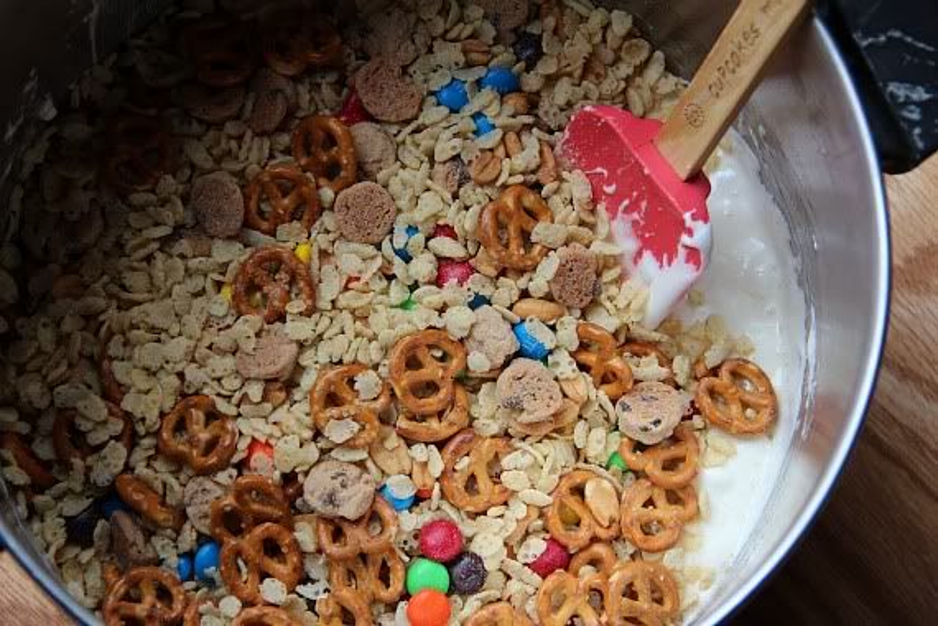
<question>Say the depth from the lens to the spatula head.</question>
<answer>Roughly 0.639 m from the viewpoint.</answer>
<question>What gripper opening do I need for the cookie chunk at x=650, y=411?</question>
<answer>roughly 0.025 m</answer>
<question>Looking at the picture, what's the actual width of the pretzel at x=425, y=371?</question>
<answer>Around 0.029 m, I'd say.</answer>
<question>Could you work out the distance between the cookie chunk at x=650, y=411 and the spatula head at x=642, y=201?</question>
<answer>Approximately 0.070 m.</answer>
